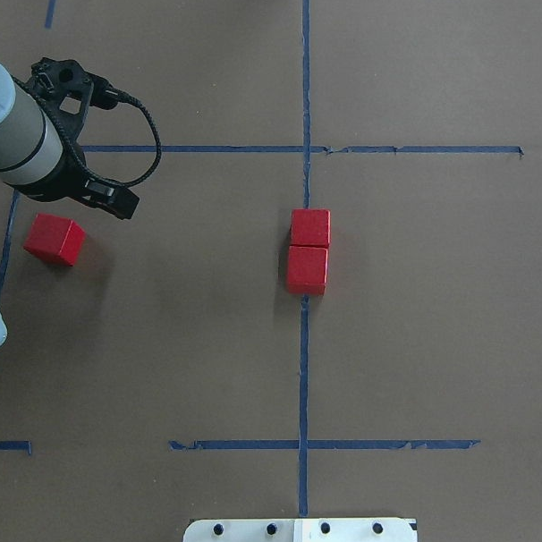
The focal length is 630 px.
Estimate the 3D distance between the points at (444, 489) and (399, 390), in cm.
12.4
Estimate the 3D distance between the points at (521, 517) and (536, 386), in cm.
15.3
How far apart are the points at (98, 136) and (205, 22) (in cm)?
24.7
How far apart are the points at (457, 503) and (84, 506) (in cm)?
43.7
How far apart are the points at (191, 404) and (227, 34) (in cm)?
55.4
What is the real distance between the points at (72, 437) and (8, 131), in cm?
42.7
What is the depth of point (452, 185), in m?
0.88
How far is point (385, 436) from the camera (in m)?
0.76
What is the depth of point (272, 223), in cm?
85.5
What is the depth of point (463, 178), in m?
0.89
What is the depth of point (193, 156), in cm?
89.6
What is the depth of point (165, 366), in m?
0.79
